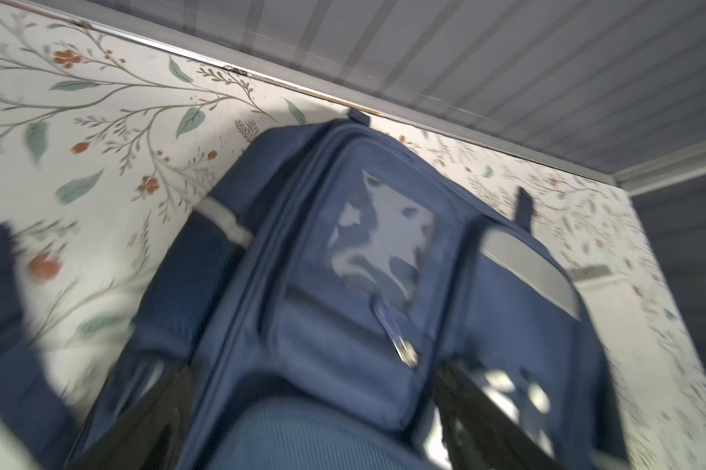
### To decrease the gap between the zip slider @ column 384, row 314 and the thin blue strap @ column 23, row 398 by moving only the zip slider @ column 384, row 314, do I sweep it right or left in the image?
Left

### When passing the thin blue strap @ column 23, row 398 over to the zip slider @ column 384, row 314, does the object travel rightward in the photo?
Yes

